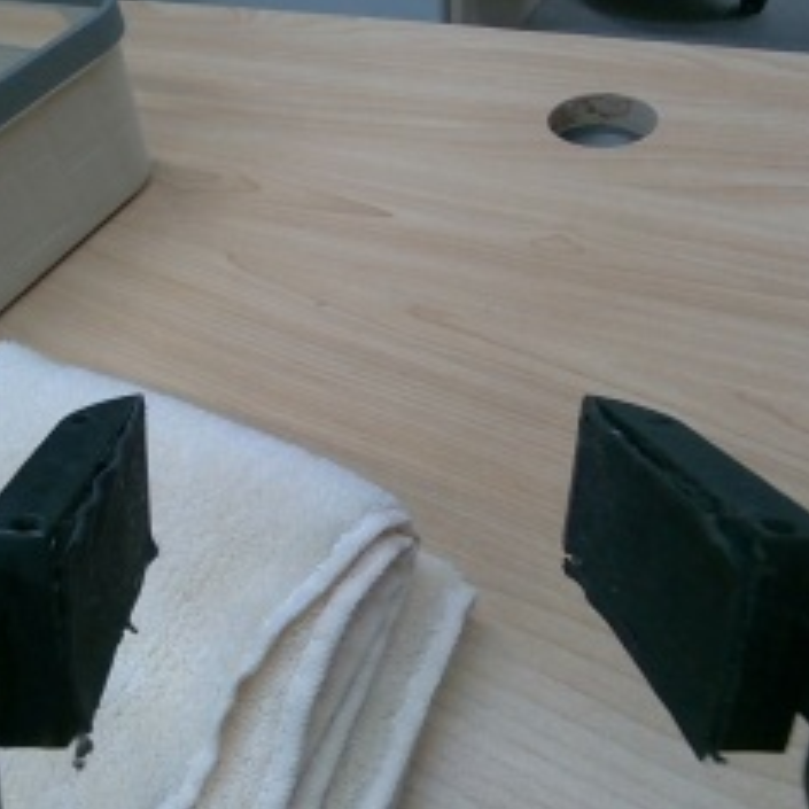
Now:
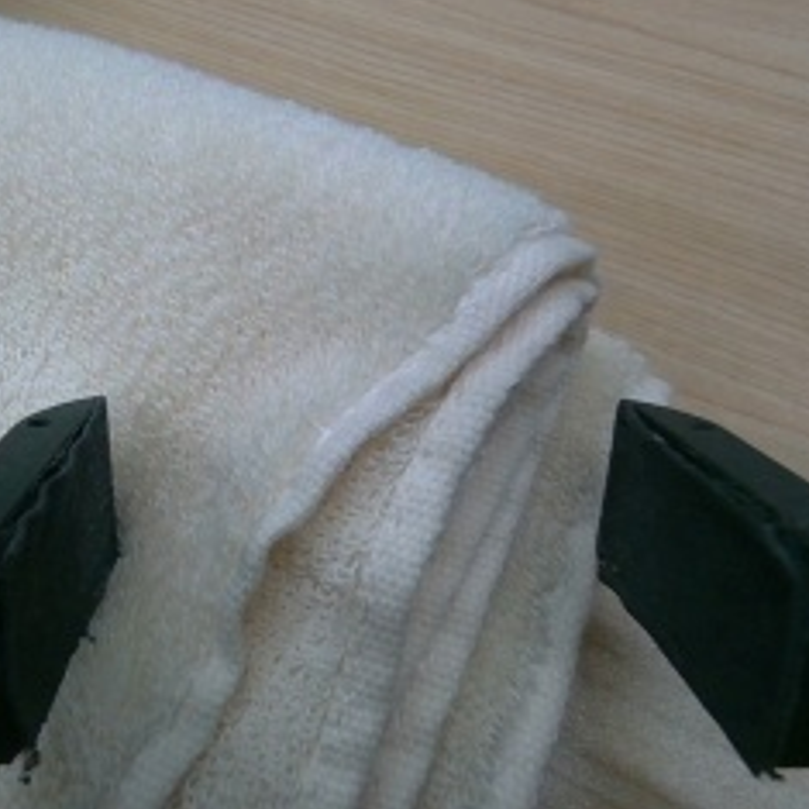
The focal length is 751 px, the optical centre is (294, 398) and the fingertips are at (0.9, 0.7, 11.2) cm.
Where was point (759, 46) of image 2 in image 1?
[561, 352]
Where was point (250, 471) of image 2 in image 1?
[227, 642]
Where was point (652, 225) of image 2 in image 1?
[491, 473]
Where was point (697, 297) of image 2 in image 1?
[513, 528]
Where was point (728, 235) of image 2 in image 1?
[534, 484]
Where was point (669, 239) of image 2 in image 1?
[500, 483]
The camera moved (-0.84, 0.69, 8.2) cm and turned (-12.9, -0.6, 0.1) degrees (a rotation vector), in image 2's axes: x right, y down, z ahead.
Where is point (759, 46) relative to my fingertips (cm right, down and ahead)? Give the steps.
Match in image 1: (561, 352)
Lens distortion: small
Without the rotation = (561, 352) rotated by (12.9, 0.6, -0.1) degrees = (581, 176)
Disparity in x = 581 - 759 = -178 px
Pixels from centre = 581 - 294 = 287 px
Depth = (focal length * move right - pixels from centre * move ahead) / disparity = (751 * (-0.84) - 287 * 8.2) / (-178) = (-630.84 - 2353.4) / (-178) = -2984.24 / (-178) = 16.8 cm
Right of the camera = (x - centre x) * depth / focal length = (759 - 294) * 16.8 / 751 = 10.4 cm
Down from the camera = (y - centre y) * depth / focal length = (46 - 398) * 16.8 / 751 = -7.9 cm
Offset = (right, down, depth) - fingertips = (10.4, -7.9, 16.8) - (0.9, 0.7, 11.2) = (9.5, -8.6, 5.6) cm
Between the fingers? no
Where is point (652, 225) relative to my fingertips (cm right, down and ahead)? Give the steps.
Match in image 1: (491, 473)
Lens distortion: small
Without the rotation = (491, 473) rotated by (12.9, 0.6, -0.1) degrees = (500, 303)
Disparity in x = 500 - 652 = -152 px
Pixels from centre = 500 - 294 = 206 px
Depth = (focal length * move right - pixels from centre * move ahead) / disparity = (751 * (-0.84) - 206 * 8.2) / (-152) = (-630.84 - 1689.2) / (-152) = -2320.04 / (-152) = 15.3 cm
Right of the camera = (x - centre x) * depth / focal length = (652 - 294) * 15.3 / 751 = 7.3 cm
Down from the camera = (y - centre y) * depth / focal length = (225 - 398) * 15.3 / 751 = -3.5 cm
Offset = (right, down, depth) - fingertips = (7.3, -3.5, 15.3) - (0.9, 0.7, 11.2) = (6.4, -4.2, 4.1) cm
Between the fingers? no
